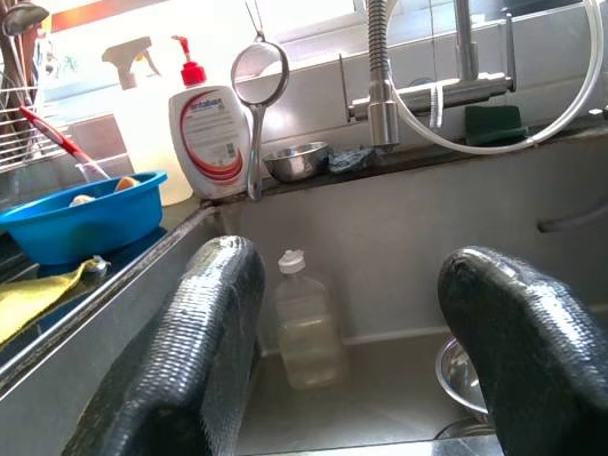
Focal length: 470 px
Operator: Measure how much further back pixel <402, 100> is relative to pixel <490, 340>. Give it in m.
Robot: 0.434
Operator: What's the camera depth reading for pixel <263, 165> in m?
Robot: 0.579
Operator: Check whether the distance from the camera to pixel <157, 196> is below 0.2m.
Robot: no
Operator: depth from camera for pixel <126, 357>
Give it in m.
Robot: 0.062
